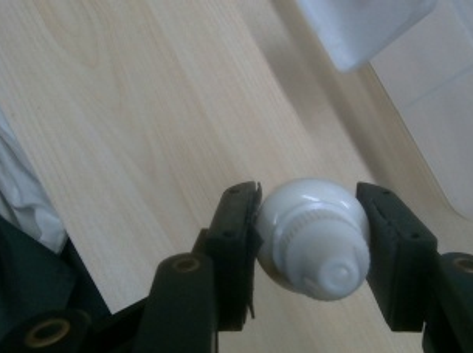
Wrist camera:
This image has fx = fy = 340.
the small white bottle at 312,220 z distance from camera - 7.8 centimetres
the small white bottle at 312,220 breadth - 2.5 centimetres
